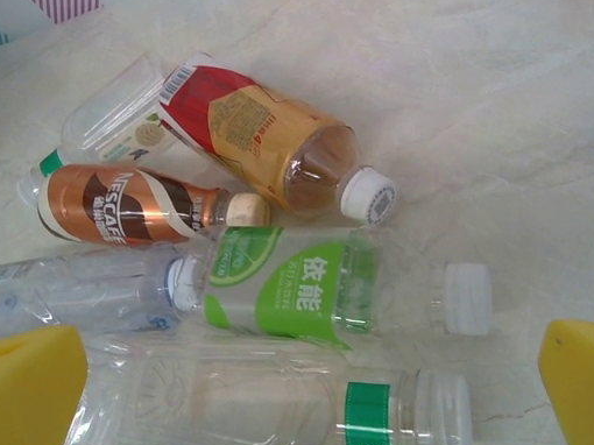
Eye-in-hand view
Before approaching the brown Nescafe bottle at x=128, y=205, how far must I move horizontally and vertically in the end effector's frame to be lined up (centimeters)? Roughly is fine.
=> 12 left and 8 down
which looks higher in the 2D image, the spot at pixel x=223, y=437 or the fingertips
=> the fingertips
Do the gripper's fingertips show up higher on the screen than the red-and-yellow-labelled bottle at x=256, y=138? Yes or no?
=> no
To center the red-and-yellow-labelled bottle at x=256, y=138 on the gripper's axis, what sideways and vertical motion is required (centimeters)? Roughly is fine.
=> 3 left and 3 down
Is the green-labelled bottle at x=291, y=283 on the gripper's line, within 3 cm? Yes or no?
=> no
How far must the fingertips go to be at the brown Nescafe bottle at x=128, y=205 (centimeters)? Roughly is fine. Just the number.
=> 24
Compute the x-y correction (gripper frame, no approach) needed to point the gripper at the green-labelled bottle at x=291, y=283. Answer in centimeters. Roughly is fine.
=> 1 left and 7 down
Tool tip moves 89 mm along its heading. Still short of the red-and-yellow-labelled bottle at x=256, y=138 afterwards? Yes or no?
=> yes
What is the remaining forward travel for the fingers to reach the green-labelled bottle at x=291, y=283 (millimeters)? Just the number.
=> 107
